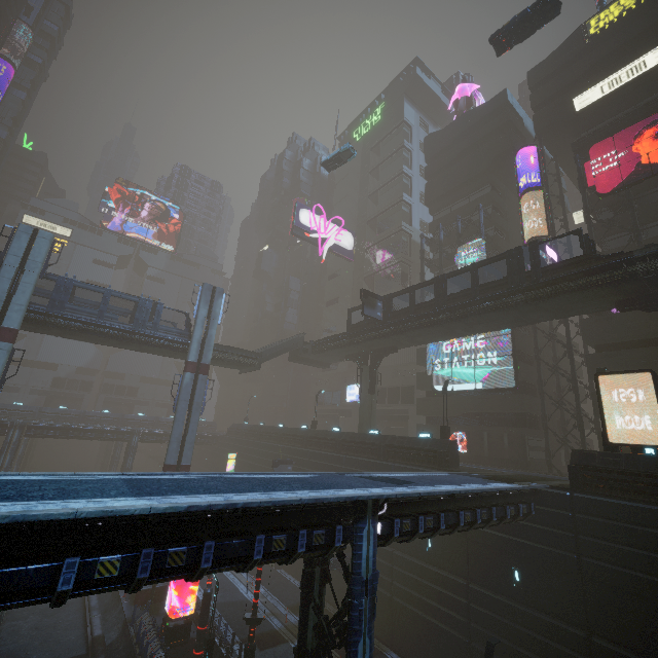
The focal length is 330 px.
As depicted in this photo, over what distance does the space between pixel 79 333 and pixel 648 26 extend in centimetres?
5638

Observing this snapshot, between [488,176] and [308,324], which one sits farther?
[308,324]

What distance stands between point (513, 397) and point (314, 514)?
27290 mm

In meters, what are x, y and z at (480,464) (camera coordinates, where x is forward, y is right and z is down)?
(31.27, 14.41, 12.85)

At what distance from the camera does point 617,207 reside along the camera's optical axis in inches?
1132

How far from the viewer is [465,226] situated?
133 ft

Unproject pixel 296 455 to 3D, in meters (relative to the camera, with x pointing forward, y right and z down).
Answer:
(37.41, -3.68, 14.44)

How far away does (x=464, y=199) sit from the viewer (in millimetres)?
42281

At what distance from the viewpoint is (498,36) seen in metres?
25.1

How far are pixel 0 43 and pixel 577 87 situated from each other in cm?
11543

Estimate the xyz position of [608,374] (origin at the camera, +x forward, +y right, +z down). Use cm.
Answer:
(1816, 1540, 252)

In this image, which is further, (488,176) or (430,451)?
(488,176)

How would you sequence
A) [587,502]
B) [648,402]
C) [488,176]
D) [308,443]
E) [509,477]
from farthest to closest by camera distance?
[488,176], [308,443], [648,402], [509,477], [587,502]

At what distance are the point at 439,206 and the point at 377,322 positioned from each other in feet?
74.4

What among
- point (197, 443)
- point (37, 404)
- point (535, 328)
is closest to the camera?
point (535, 328)

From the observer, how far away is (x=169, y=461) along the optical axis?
28156 mm

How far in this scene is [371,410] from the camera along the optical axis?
35.5 m

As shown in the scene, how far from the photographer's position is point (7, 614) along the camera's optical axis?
24.8 meters

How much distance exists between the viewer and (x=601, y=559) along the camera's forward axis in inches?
608

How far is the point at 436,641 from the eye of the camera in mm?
20578

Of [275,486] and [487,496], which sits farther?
[487,496]

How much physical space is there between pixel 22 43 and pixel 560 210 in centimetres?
12107

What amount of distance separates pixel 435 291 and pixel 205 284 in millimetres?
22103
